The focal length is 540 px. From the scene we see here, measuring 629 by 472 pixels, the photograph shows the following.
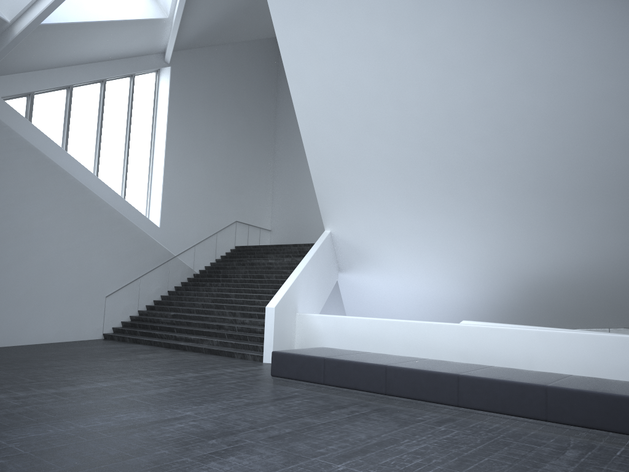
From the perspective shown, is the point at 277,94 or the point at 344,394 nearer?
the point at 344,394

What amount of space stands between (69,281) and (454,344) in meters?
10.7

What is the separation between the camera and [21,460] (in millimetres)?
4886

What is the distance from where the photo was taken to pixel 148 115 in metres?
19.5

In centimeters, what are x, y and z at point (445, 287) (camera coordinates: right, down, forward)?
(397, 155, 1650)

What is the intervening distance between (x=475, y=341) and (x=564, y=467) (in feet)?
19.6

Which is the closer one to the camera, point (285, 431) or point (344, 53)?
point (285, 431)

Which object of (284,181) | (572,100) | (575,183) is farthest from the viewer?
(284,181)

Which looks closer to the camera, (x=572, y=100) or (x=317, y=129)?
(x=572, y=100)

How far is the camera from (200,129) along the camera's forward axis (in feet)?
70.2

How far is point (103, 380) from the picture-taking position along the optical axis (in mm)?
9238

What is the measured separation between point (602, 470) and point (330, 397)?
4075 mm

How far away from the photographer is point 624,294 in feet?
40.6

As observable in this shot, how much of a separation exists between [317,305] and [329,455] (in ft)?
36.7

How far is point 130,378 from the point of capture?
9468mm

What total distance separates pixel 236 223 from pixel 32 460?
1921cm

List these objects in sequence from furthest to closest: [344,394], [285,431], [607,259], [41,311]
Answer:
[41,311], [607,259], [344,394], [285,431]

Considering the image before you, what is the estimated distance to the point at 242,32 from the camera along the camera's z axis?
23.2 m

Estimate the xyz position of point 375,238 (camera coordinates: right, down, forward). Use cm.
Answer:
(189, 9, 1686)

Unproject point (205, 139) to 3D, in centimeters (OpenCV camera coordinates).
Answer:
(-435, -386, 2172)

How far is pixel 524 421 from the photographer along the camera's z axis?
6908 millimetres

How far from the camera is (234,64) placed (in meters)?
23.9

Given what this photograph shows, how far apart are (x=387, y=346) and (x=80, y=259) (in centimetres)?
923
